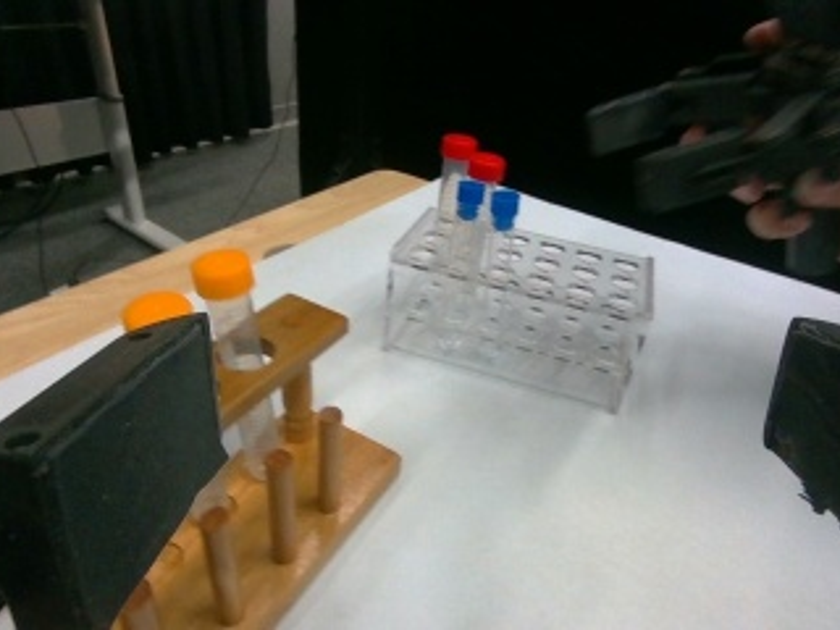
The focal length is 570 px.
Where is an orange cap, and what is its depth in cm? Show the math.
Location: (224, 266)
Edges: (192, 274), (253, 274)
Size in the image = 253 - 192 = 61 px
Real size: about 2.1 cm
Distance from the camera = focal length * real size / size in the image = 570 * 2.1 / 61 = 19.6 cm
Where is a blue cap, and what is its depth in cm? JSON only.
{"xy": [505, 198], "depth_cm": 31.5}
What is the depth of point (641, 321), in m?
0.32
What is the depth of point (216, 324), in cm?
21.2
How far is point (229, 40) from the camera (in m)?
2.23
